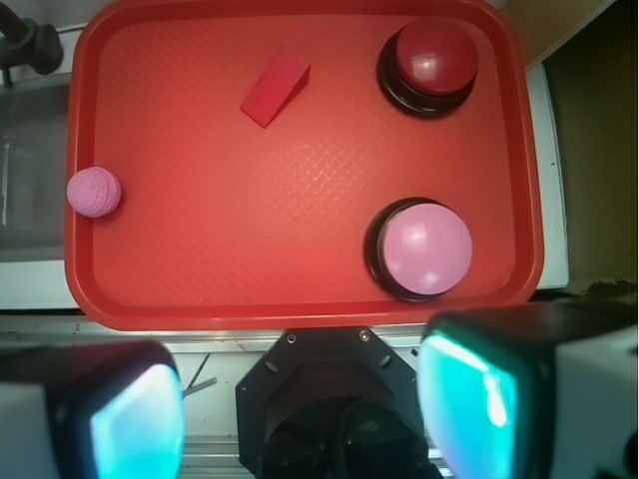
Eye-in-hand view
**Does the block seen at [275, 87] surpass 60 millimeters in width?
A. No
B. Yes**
A. No

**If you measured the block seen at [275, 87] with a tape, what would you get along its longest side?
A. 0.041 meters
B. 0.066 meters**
B. 0.066 meters

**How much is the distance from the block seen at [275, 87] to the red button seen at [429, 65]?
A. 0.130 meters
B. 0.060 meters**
A. 0.130 meters

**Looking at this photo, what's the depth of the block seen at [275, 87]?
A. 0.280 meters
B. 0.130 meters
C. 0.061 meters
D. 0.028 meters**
A. 0.280 meters

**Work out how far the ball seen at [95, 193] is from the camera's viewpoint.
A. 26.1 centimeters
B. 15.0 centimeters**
A. 26.1 centimeters

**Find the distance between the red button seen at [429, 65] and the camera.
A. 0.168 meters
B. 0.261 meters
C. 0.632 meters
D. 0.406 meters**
B. 0.261 meters

